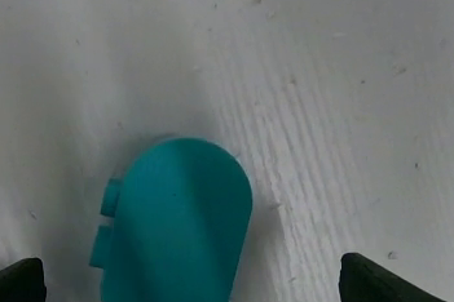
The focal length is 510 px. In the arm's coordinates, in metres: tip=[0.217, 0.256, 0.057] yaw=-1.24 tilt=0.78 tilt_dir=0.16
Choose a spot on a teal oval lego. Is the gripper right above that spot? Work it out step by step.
Teal oval lego: pixel (168, 254)
Going straight down, the gripper lands at: (191, 266)
Gap right in the picture ≈ -0.007 m
Gap up in the picture ≈ 0.004 m
Picture right, in the arm's axes = (cos(yaw), sin(yaw)) = (cos(-1.24), sin(-1.24)) = (0.325, -0.946)
Picture up, in the arm's axes = (-sin(yaw), cos(yaw)) = (0.946, 0.325)
Move = gap right * picture right + gap up * picture up = -0.007 * (0.325, -0.946) + 0.004 * (0.946, 0.325) = (0.002, 0.008) m
Target = tip + move = (0.217, 0.256) + (0.002, 0.008) = (0.219, 0.264) m
Distance to move = sqrt(0.002^2 + 0.008^2) = 0.008 m
Lined up (within 0.02 m)? 0.008 < 0.02, so yes
